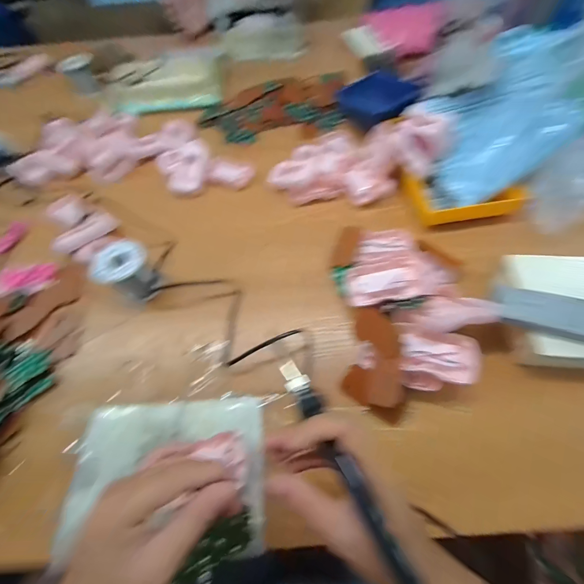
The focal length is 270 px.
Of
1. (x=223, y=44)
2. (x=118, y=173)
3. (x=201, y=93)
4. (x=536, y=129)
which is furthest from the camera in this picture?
(x=223, y=44)

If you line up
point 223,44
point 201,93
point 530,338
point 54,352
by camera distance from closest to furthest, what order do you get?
point 530,338
point 54,352
point 201,93
point 223,44

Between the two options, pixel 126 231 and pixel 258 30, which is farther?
pixel 258 30

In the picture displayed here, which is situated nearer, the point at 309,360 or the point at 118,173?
the point at 309,360

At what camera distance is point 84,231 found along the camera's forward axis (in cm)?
42.9

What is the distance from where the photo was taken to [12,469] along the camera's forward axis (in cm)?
29.7

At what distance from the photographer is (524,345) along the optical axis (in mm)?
318

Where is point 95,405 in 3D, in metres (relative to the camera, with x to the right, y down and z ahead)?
(-0.238, 0.138, 0.329)

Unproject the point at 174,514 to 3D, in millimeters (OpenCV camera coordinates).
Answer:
(-73, 137, 167)

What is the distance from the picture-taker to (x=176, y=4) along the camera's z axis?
74.1 centimetres

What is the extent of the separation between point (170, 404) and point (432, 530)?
10.86 inches

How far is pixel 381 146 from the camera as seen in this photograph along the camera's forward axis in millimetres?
459

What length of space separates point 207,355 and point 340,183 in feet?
1.156

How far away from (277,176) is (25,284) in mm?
429

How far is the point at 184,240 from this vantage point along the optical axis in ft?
1.433

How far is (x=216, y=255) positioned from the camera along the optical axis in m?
0.441

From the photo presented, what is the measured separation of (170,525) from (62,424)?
0.255 m

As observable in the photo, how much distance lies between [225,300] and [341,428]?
25.4cm

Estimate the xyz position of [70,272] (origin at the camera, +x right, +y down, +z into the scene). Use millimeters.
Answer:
(-335, -29, 409)

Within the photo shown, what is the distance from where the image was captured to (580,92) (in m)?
0.411

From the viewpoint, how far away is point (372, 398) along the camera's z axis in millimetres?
296

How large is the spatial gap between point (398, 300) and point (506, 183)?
0.268 m

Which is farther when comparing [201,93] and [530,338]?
[201,93]
